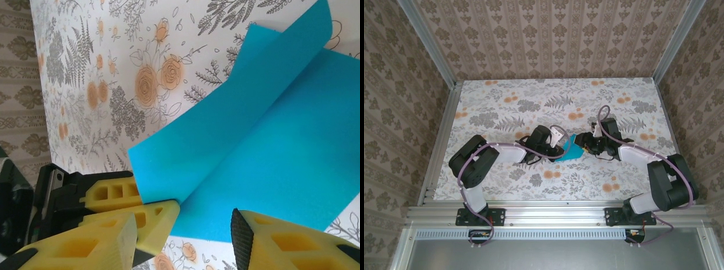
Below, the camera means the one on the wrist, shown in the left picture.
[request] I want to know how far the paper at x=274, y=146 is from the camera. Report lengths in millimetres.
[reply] About 130 mm.
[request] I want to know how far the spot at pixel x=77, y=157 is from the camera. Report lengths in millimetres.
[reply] About 436 mm.
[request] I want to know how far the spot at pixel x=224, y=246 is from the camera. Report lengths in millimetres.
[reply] About 174 mm.
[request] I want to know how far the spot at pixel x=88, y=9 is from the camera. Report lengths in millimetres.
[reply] About 314 mm.
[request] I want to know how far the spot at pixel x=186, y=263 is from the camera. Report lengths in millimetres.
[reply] About 213 mm.
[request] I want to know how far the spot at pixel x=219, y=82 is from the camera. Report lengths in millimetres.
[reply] About 159 mm.
